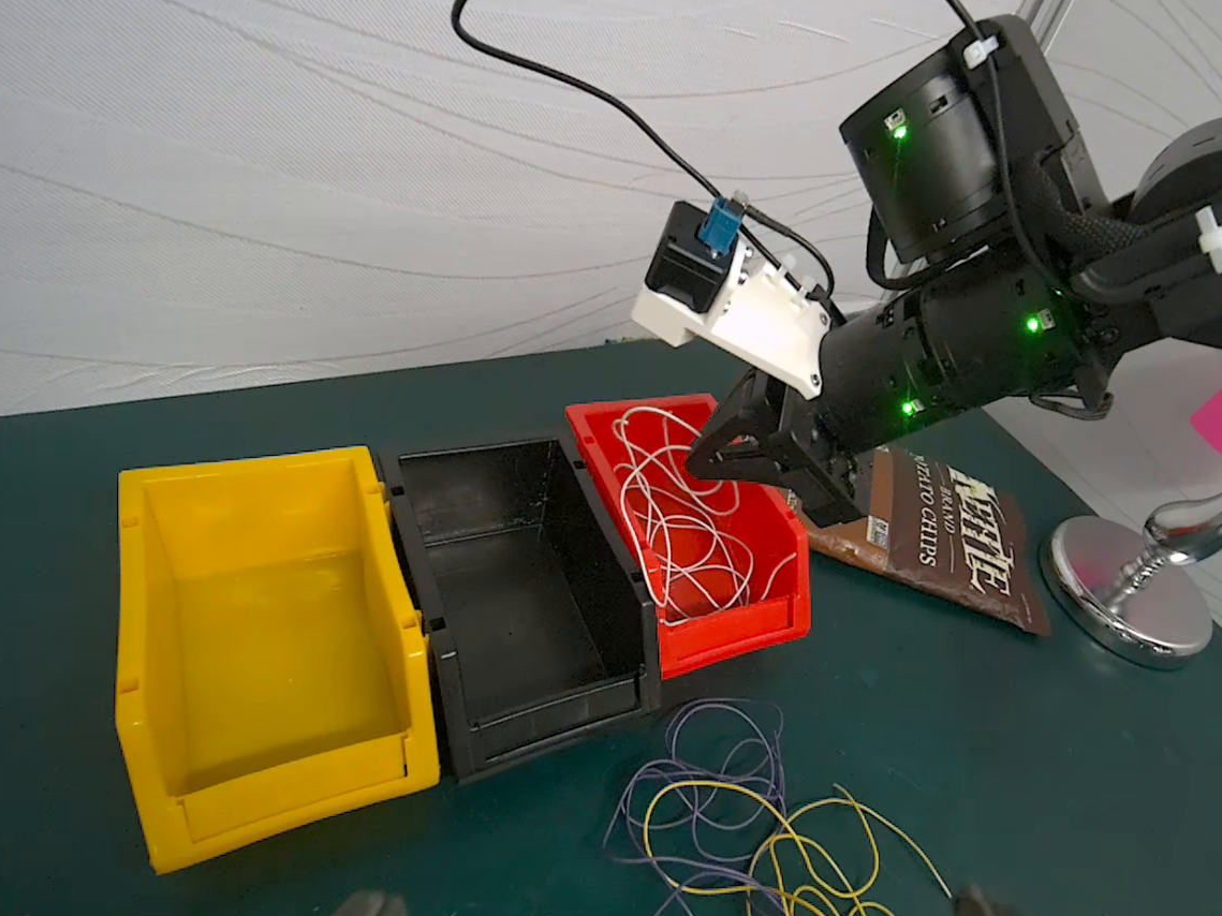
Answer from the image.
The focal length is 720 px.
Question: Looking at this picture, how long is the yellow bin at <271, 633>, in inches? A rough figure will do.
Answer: 7

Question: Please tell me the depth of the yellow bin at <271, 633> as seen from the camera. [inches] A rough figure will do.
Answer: 16

